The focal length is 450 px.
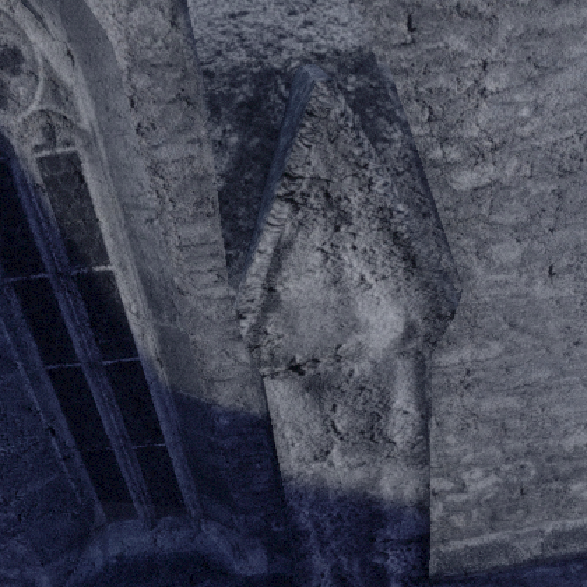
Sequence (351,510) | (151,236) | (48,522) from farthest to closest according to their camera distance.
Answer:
(48,522), (151,236), (351,510)

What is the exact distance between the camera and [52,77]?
7.71 feet

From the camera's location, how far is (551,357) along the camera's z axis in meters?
2.67

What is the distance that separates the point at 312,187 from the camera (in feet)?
3.63

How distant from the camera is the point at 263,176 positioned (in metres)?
1.38

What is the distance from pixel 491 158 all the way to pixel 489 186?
0.13 m

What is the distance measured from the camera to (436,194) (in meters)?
2.34

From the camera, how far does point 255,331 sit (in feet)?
3.94

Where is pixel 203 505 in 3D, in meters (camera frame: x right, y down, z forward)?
(-0.65, 1.55, 3.12)

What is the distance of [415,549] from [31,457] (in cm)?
250

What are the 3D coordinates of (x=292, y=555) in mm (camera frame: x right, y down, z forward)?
(-4, 1909, 3052)

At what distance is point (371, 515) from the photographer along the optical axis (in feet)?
4.83

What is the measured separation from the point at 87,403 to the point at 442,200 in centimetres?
249

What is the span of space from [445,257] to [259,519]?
2447 mm

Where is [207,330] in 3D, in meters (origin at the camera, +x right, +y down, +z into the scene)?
(-0.47, 0.22, 2.50)

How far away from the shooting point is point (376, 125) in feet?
4.78

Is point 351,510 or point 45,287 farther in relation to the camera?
point 45,287

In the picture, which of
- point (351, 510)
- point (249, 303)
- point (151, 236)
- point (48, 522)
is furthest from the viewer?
point (48, 522)

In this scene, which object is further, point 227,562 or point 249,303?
point 227,562

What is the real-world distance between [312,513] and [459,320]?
155 centimetres

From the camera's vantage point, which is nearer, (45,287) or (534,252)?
(534,252)

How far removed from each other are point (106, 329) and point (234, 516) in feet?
4.93

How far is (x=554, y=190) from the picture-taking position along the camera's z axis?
2366 millimetres
